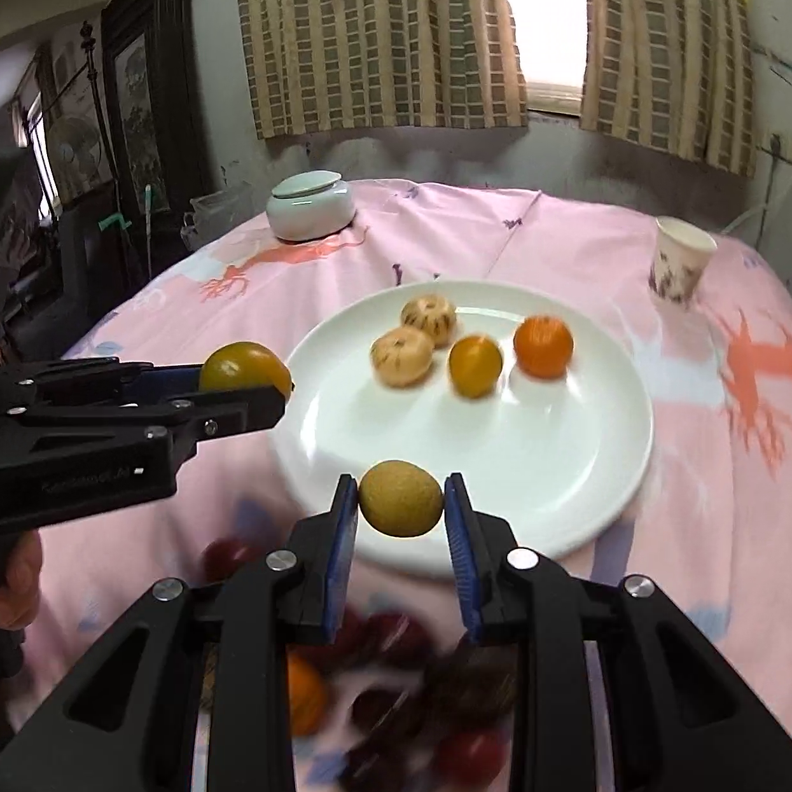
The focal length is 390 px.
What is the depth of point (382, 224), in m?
0.533
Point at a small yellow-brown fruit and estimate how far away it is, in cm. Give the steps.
Pixel: (401, 499)
Opposite edges: (401, 460), (401, 537)
Size in pixels = 537 - 460 = 77 px
Physical size ≈ 2.5 cm
Distance from the camera = focal length * physical size / size in pixels = 390 * 2.5 / 77 = 12.7 cm
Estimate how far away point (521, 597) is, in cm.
6.8
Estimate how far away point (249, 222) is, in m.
0.625
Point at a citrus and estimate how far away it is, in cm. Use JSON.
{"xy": [243, 366], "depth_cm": 16.3}
